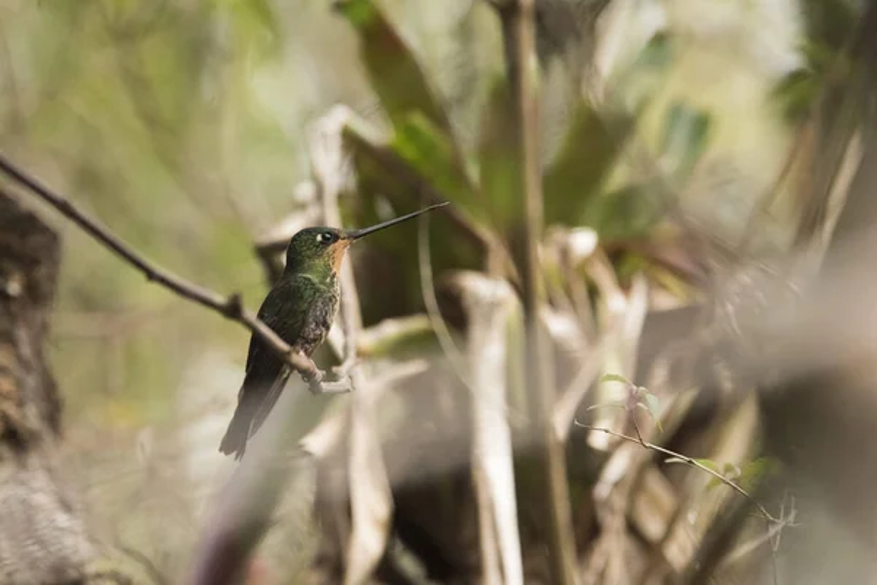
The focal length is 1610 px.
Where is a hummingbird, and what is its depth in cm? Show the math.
Location: (295, 319)
Endpoints: (222, 451), (433, 205)
Size in the image = sqrt((433 - 222)**2 + (451 - 205)**2) = 324 px
Real size ~ 10.5 cm
Depth = focal length * real size / size in the image = 1610 * 10.5 / 324 = 52.2 cm
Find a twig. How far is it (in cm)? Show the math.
Location: (689, 462)
Endpoints: (575, 421), (782, 521)
Size in the image = sqrt((782 - 575)**2 + (521 - 421)**2) = 230 px
Real size ~ 7.3 cm
Depth = focal length * real size / size in the image = 1610 * 7.3 / 230 = 51.1 cm
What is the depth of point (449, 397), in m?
0.719
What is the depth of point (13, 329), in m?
0.709
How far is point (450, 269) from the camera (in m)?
0.774
